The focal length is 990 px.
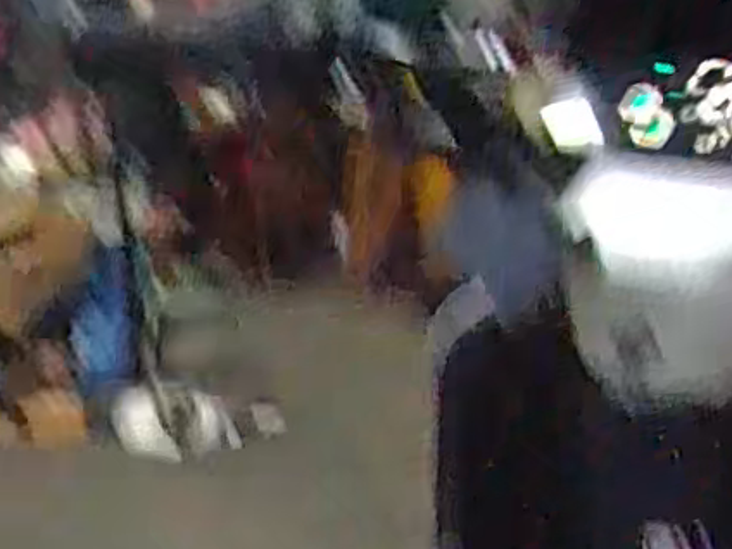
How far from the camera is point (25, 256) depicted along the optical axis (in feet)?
8.987

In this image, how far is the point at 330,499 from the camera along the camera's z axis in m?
2.395

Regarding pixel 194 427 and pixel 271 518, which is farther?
pixel 194 427

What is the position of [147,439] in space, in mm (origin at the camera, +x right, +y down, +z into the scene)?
(-614, 464, 2770)

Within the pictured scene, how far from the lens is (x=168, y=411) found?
2.762m

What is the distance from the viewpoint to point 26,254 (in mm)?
2737

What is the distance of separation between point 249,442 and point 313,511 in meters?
0.417

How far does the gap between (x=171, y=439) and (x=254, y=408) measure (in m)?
0.252

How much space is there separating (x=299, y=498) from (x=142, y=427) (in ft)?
1.944

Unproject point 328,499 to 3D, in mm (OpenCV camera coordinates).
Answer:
(-90, 548, 2395)

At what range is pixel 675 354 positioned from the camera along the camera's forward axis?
0.472 metres

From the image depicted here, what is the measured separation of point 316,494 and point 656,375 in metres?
2.033

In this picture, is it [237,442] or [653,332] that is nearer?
[653,332]

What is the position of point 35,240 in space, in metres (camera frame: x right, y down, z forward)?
(-0.910, -0.093, 2.708)

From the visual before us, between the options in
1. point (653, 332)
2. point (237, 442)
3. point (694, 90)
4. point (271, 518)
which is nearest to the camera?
point (653, 332)

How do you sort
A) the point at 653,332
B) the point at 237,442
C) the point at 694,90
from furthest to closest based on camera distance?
the point at 237,442 → the point at 694,90 → the point at 653,332

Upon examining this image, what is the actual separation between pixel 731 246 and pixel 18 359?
8.663 ft

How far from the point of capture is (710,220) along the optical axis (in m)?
0.462

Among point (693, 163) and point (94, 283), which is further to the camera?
point (94, 283)

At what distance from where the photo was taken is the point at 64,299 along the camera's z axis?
9.289 ft

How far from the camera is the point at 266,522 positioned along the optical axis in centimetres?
239.4

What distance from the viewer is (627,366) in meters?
0.486

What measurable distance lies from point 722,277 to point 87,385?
2601mm
